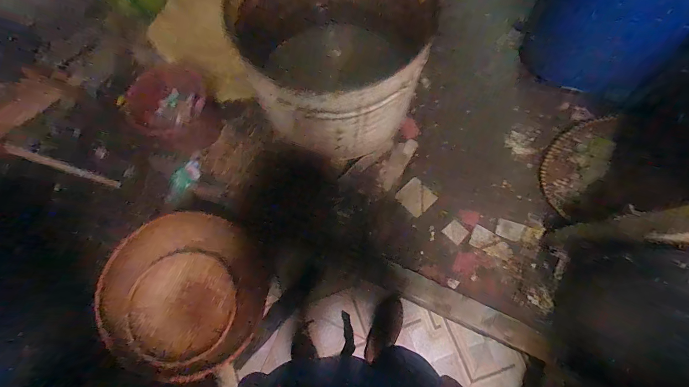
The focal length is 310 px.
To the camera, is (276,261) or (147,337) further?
(276,261)

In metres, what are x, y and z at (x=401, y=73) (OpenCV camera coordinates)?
(0.142, -0.299, 0.780)

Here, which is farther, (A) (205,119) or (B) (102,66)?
(A) (205,119)

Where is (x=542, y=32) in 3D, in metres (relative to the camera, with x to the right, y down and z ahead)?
(0.877, -0.711, 1.382)

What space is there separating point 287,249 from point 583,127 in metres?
1.362

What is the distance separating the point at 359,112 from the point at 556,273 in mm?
995

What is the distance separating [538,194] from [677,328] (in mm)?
612

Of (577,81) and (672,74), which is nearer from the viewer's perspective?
(672,74)

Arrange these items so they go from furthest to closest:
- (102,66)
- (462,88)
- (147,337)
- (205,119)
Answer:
(462,88) → (205,119) → (147,337) → (102,66)

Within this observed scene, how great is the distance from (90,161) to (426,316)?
1.411 meters

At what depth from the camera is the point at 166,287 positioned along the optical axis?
3.598 ft

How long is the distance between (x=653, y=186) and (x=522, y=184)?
0.410m

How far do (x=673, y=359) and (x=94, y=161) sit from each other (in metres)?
1.850

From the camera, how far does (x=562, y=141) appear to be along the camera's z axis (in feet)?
4.446

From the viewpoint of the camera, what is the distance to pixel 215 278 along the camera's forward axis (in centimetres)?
114.5

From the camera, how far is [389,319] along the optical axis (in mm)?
1286

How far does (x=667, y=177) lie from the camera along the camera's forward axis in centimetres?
109.3

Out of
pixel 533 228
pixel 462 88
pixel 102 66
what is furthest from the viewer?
pixel 462 88

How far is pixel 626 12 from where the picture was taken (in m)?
1.178

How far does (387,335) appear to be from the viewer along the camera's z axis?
50.03 inches

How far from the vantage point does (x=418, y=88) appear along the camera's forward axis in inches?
58.97

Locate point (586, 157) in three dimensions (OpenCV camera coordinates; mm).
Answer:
(1012, -151, 1302)

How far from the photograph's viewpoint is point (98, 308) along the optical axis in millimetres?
1000
